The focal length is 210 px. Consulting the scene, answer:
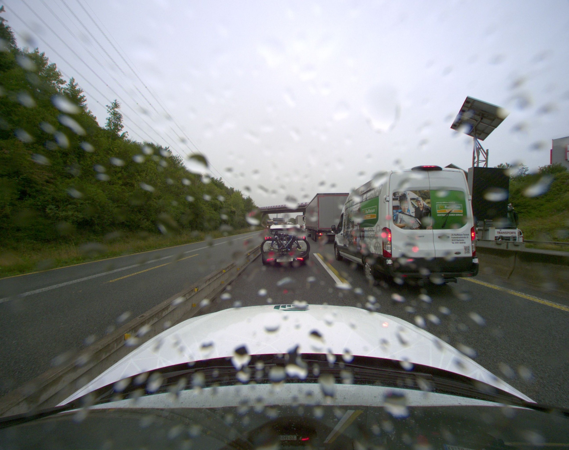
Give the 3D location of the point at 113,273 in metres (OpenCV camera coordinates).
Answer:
(-5.78, 1.61, 7.02)

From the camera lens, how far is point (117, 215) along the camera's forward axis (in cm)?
1675

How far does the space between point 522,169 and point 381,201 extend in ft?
221

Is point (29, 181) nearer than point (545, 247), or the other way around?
point (29, 181)

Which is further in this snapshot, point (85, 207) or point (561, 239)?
point (561, 239)

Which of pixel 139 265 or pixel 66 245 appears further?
pixel 66 245

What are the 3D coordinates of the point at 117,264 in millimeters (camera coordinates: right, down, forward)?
(-6966, 1630, 8674)

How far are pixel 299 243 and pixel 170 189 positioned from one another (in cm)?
2388

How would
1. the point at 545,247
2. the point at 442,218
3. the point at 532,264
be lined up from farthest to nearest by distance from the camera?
the point at 545,247 → the point at 532,264 → the point at 442,218

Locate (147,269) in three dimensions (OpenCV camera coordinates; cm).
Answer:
(-495, 160, 749)

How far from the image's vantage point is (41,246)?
35.6ft

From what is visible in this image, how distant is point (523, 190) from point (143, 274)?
46563mm

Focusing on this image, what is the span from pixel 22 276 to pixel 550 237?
1444 inches

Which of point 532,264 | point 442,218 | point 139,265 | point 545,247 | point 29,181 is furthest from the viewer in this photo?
point 545,247

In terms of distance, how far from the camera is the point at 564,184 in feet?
98.1

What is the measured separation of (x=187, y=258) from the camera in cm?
1008

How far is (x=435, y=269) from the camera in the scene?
169 inches

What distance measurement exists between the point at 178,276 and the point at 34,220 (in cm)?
1151

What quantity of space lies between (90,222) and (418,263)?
19.2m

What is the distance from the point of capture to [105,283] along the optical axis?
569 centimetres

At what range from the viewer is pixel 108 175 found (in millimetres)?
19132

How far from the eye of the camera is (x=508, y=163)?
162 feet

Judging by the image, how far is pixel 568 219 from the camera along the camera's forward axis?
24.0 metres
